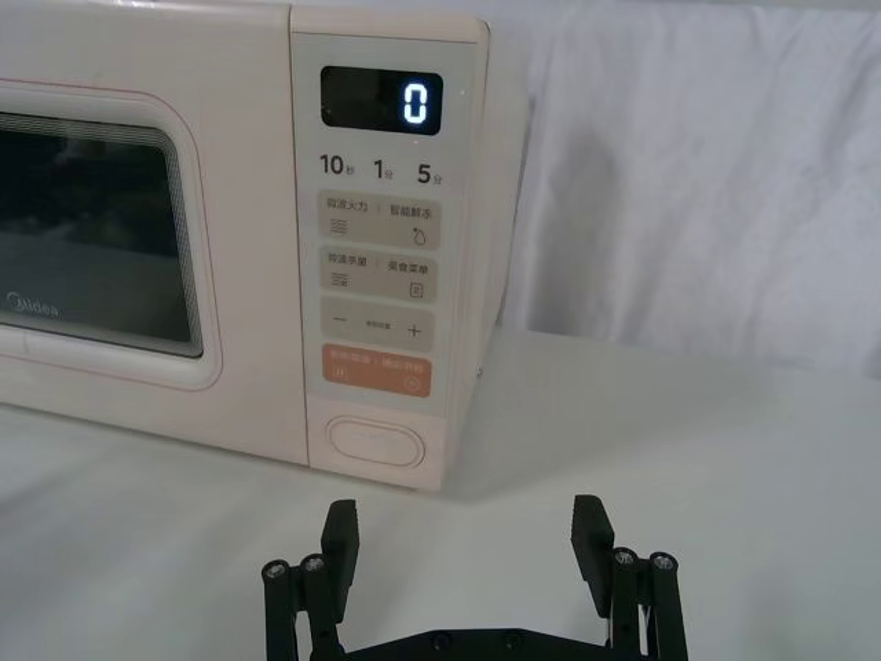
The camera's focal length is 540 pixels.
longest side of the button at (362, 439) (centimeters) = 5.7
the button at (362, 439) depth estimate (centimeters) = 30.6
